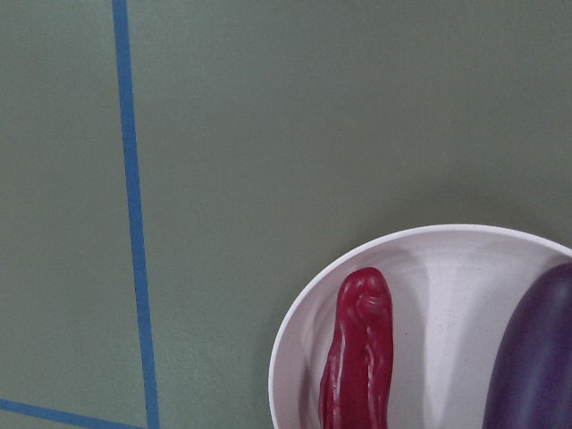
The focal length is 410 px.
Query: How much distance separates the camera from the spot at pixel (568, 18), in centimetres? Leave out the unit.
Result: 19.4
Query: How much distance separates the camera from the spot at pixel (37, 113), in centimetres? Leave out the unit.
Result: 28.7
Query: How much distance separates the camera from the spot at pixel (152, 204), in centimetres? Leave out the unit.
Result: 27.4
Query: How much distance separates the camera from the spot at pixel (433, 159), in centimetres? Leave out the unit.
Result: 22.1
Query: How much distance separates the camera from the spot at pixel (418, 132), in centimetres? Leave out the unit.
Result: 22.1
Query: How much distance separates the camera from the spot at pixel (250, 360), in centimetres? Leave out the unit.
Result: 27.4
